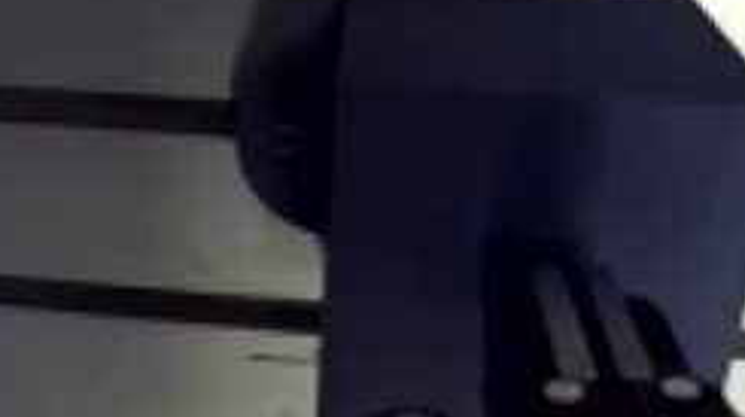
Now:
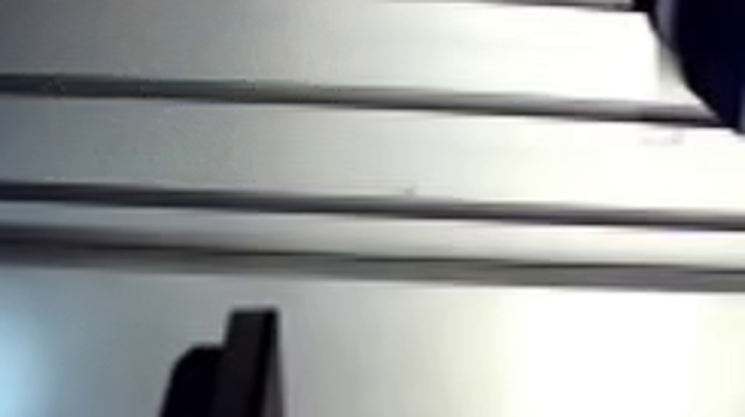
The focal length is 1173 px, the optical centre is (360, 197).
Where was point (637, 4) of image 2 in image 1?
[216, 123]
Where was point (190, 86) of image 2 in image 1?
out of view
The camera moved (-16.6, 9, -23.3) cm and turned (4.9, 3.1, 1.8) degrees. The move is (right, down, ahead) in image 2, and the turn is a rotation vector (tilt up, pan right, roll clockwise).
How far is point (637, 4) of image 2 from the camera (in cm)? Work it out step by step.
Same point in image 1: (216, 123)
Lens distortion: too large to triangulate
Depth: about 49.7 cm
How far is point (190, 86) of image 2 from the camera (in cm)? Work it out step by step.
Same point in image 1: out of view, so can't triangulate
Depth: about 50.2 cm
